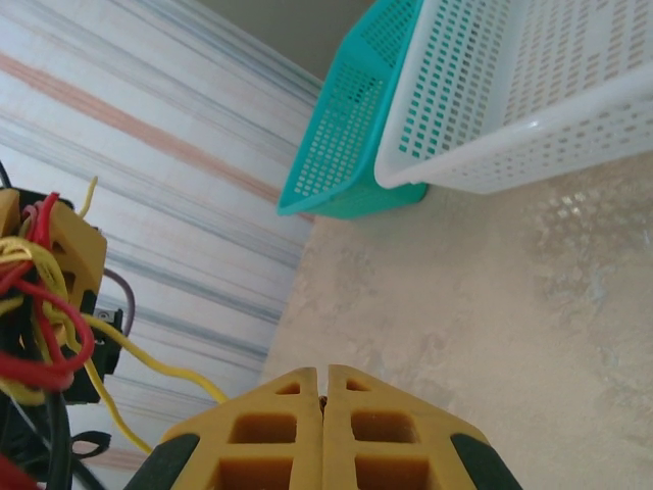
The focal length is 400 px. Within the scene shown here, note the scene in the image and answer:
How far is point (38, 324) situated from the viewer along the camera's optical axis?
161 mm

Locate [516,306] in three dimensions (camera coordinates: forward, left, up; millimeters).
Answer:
(310, -150, -50)

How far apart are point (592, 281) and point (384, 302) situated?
0.23 m

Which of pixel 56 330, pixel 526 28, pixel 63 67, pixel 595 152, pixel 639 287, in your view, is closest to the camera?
pixel 56 330

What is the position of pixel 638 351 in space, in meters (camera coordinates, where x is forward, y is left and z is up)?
(0.229, -0.181, -0.063)

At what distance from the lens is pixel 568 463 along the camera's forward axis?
0.24 meters

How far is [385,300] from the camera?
467 millimetres

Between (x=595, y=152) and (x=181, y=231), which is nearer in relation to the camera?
(x=595, y=152)

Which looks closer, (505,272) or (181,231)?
(505,272)

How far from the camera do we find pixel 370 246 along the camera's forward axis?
0.55 meters

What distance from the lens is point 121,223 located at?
2.250 ft

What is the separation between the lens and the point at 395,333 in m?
0.43

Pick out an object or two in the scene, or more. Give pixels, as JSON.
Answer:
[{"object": "cables", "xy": [41, 337]}]

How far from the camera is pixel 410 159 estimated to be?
378 mm

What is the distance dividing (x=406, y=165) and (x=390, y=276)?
5.99 inches

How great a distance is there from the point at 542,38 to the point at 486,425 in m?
0.37

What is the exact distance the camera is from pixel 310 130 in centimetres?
65.8

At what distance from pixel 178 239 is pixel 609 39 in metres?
0.66
